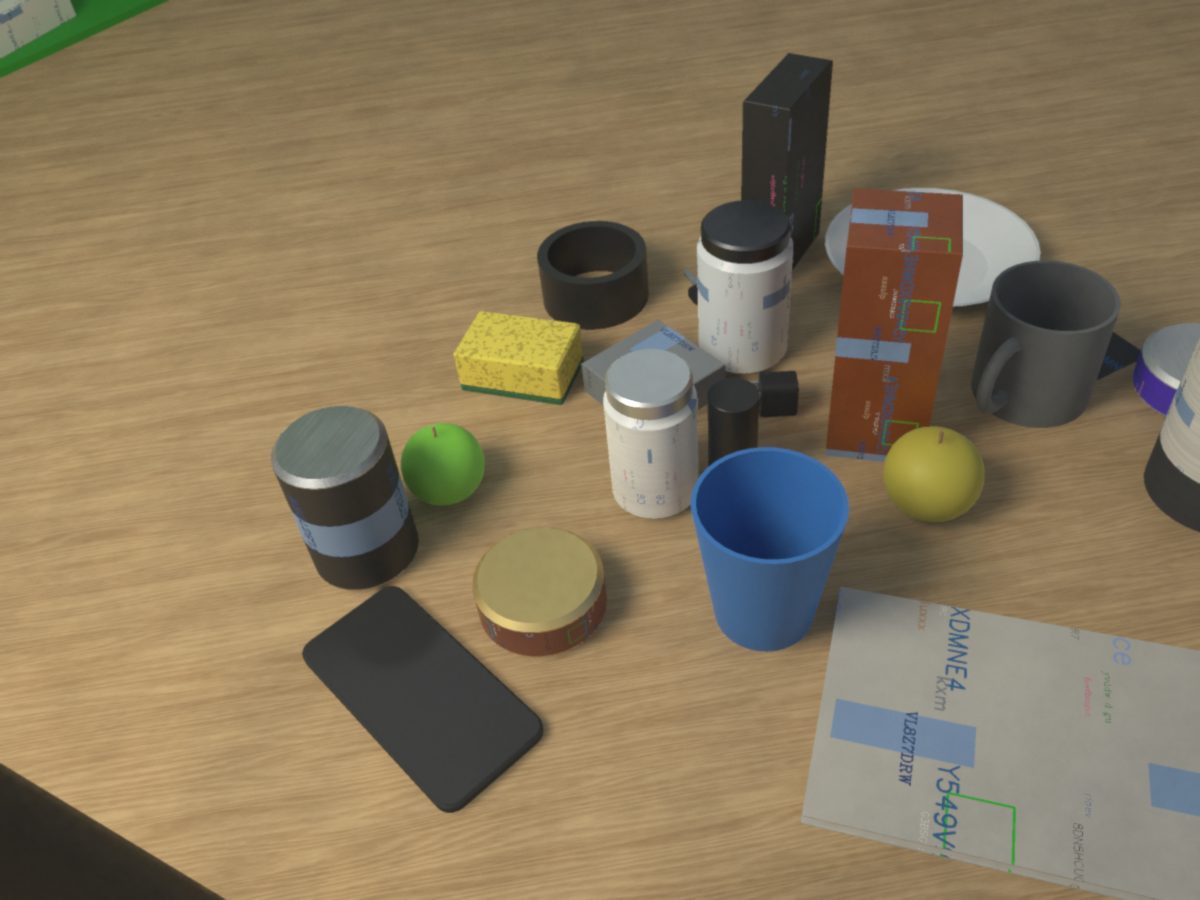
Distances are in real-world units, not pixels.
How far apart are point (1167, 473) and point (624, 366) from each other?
14.46 inches

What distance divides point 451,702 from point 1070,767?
0.356 metres

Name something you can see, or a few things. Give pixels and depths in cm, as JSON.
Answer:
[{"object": "can", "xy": [346, 496], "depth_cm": 65.5}]

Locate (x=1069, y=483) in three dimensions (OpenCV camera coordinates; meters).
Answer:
(0.329, 0.023, 0.740)

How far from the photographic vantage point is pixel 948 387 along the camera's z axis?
0.819 meters

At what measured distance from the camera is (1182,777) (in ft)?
1.881

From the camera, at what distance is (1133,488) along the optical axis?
28.84 inches

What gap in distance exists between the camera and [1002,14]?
1.270 meters

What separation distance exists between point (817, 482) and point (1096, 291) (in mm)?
295

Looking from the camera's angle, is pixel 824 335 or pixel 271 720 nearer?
pixel 271 720

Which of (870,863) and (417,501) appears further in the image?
(417,501)

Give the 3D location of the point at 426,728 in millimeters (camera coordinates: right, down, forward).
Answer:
(-104, 167, 633)

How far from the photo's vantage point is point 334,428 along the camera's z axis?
2.221 ft

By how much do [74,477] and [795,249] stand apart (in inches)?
24.53

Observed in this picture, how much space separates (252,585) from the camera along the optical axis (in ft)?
2.405

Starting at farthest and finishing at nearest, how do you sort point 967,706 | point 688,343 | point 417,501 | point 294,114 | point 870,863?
point 294,114, point 688,343, point 417,501, point 967,706, point 870,863

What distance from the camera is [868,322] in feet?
2.244

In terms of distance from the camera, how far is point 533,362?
32.17 inches
